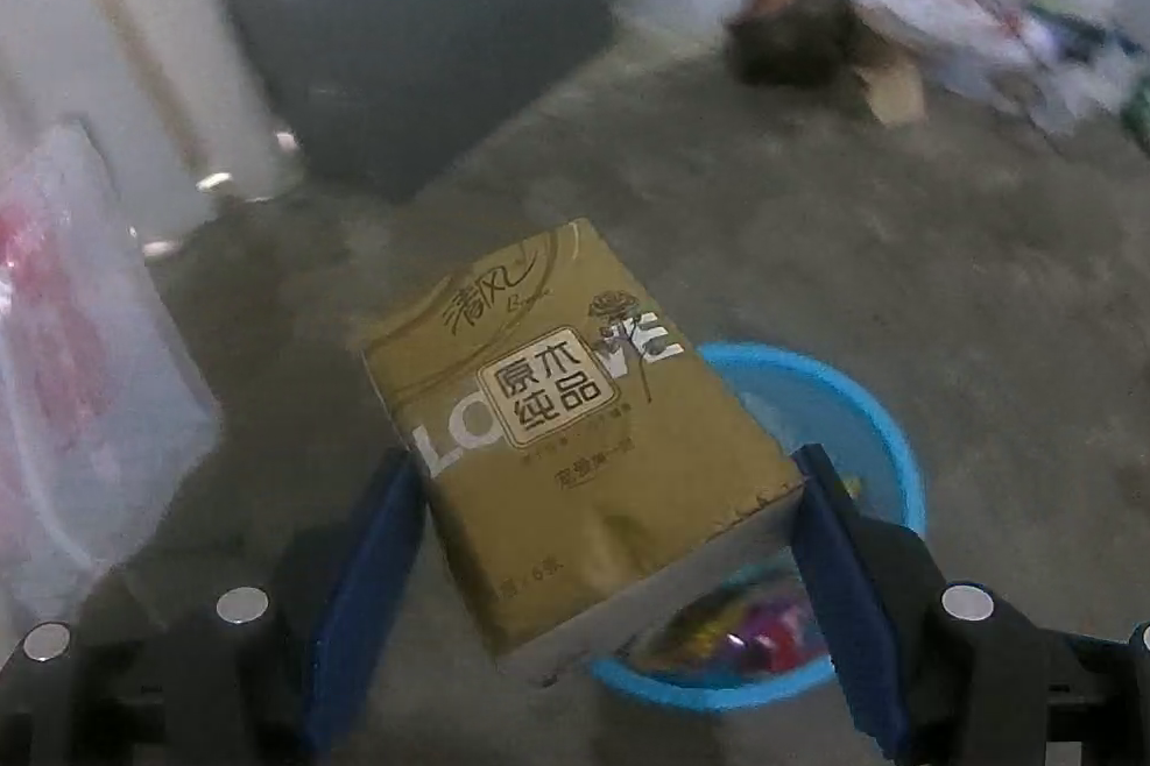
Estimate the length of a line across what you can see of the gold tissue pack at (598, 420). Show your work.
Actual size ≈ 4.8 cm
Edges: (435, 521), (702, 357)
Size in the image = √((702 − 435)² + (521 − 357)²) = 313 px
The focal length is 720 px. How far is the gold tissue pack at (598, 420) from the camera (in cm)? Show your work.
Distance = focal length × actual size ÷ size in the image = 720 × 4.8 ÷ 313 = 11.0 cm
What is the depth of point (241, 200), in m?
1.149
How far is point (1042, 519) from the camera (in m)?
0.529
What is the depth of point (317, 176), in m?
1.145
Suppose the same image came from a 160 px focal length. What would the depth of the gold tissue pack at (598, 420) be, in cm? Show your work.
Distance = focal length × actual size ÷ size in the image = 160 × 4.8 ÷ 313 = 2.5 cm
